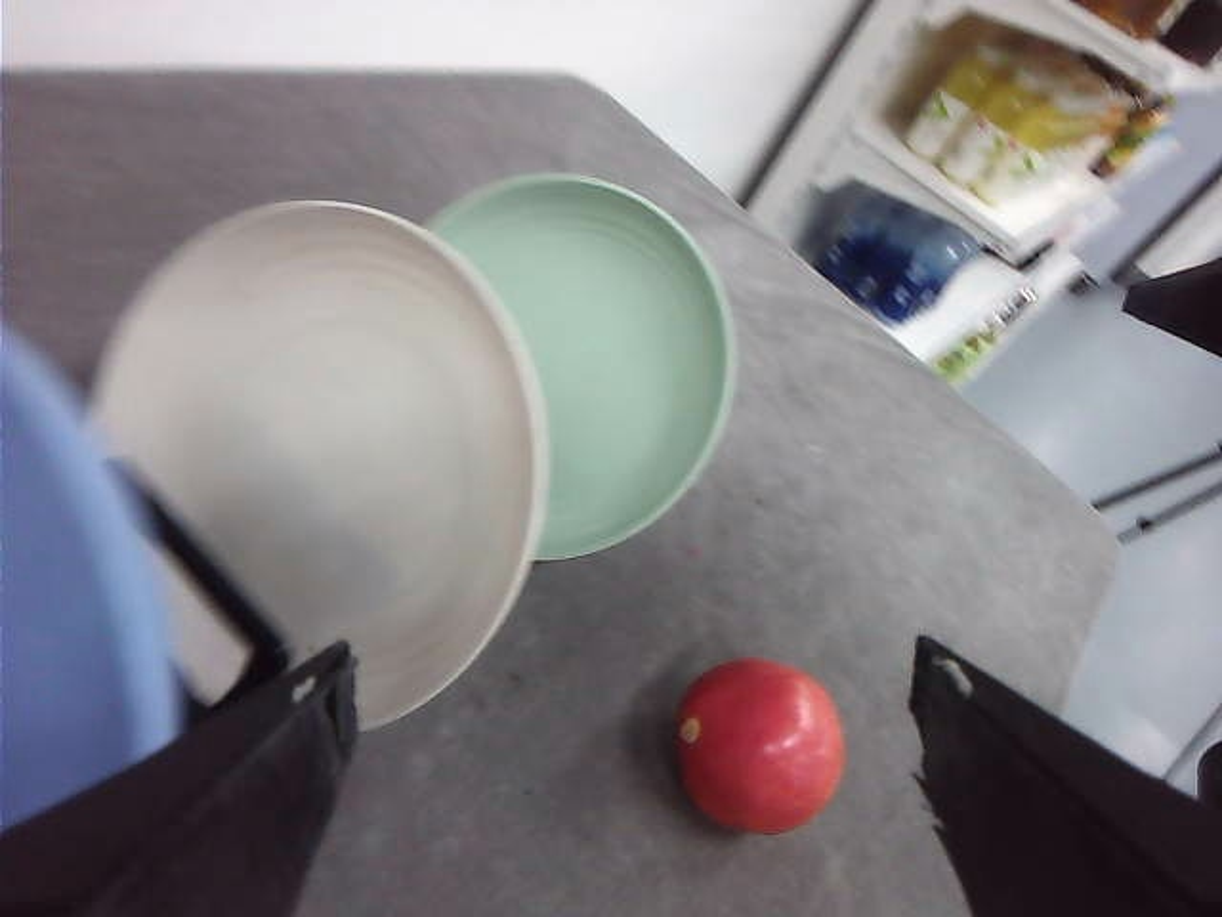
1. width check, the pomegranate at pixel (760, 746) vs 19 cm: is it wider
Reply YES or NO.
NO.
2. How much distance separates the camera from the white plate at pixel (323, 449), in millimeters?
Looks like 367 mm.
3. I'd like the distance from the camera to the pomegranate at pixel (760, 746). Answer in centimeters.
That's 39.6 cm.
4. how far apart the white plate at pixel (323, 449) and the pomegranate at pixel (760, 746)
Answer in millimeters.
About 234 mm apart.
